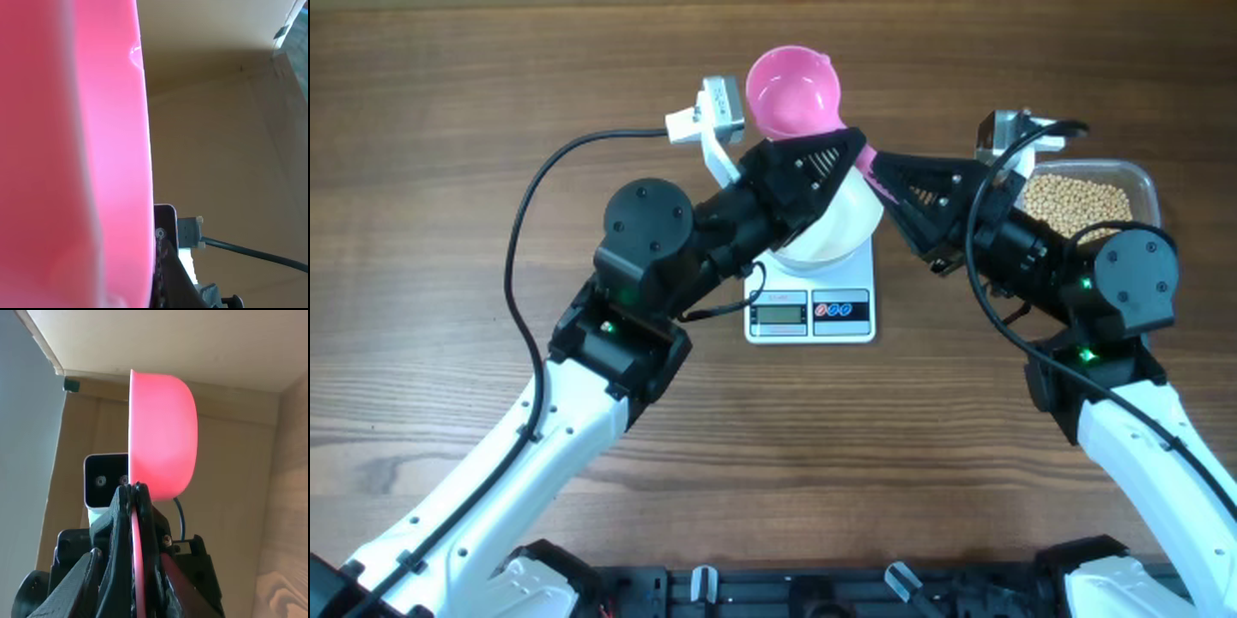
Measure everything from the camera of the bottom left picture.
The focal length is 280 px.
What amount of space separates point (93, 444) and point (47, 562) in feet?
1.450

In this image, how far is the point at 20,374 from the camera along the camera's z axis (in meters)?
2.471

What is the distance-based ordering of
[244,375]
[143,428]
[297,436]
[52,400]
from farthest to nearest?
1. [52,400]
2. [244,375]
3. [297,436]
4. [143,428]

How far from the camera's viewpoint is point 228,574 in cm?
91.3

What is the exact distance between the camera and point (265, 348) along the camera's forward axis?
710 mm

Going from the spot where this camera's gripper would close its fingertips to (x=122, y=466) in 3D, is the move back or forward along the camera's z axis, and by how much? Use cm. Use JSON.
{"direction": "forward", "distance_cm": 11.5}

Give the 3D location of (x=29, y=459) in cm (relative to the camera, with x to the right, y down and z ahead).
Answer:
(-114.9, -4.3, 245.6)

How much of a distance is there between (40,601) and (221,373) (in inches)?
31.89

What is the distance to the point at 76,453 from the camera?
3.134 feet

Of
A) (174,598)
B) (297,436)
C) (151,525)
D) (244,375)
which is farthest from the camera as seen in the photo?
(244,375)

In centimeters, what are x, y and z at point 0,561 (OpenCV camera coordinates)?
(-142.1, 90.8, 242.8)

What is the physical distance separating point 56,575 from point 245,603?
35.15 inches

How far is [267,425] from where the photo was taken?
3.080 ft

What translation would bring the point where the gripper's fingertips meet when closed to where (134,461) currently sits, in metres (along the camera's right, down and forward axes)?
(0.000, -0.036, 0.037)

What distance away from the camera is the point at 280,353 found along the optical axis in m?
0.719

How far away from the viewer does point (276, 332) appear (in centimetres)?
64.3

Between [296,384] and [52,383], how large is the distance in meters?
2.174

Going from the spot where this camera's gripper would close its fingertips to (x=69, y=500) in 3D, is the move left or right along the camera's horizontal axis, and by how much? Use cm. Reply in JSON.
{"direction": "left", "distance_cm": 28.5}

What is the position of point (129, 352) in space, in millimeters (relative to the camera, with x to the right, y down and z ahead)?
(-72, -325, 801)

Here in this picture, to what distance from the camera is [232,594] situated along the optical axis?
2.981 ft

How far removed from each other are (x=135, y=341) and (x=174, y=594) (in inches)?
30.28

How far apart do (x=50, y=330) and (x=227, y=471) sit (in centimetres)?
67.9

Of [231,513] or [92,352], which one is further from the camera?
[231,513]

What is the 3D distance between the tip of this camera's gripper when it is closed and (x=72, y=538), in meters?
0.093

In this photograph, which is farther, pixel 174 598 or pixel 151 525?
pixel 151 525

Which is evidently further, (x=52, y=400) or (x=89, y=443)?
(x=52, y=400)

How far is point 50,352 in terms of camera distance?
2.803 feet
